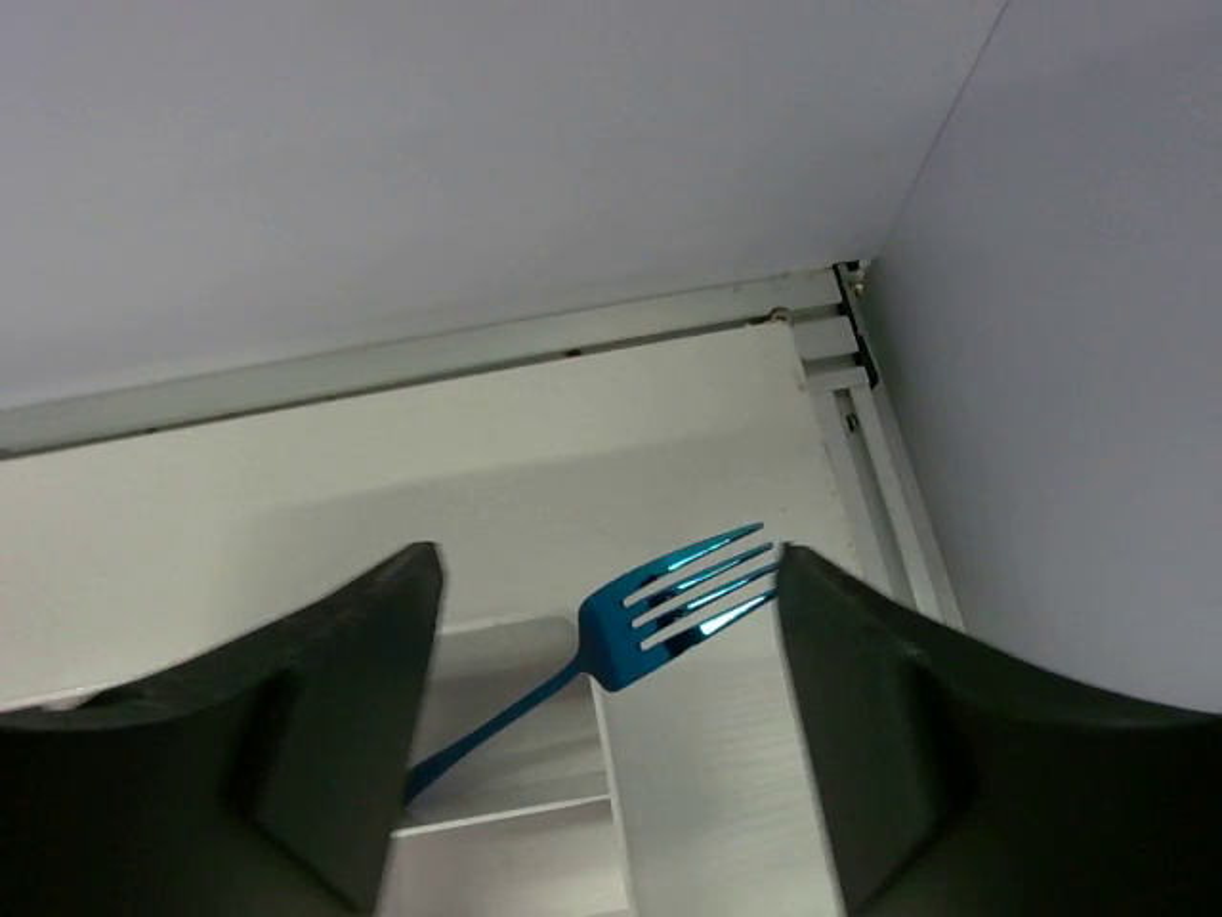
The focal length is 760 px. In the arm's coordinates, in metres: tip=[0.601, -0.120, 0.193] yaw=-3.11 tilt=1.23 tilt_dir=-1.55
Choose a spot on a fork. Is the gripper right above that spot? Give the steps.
Fork: pixel (613, 654)
Going straight down, the gripper lands at: (607, 595)
Offset right in the picture: about 0.002 m
Offset up in the picture: about -0.013 m
Picture right, in the arm's axes = (cos(yaw), sin(yaw)) = (cos(-3.11), sin(-3.11)) = (-1.000, -0.032)
Picture up, in the arm's axes = (-sin(yaw), cos(yaw)) = (0.032, -1.000)
Move = offset right * picture right + offset up * picture up = 0.002 * (-1.000, -0.032) + (-0.013) * (0.032, -1.000) = (-0.002, 0.013) m
Goal = tip + move = (0.601, -0.120) + (-0.002, 0.013) = (0.599, -0.107) m
Distance to move = sqrt((-0.002)^2 + 0.013^2) = 0.013 m
Lined up (within 0.02 m)? 0.013 < 0.02, so yes
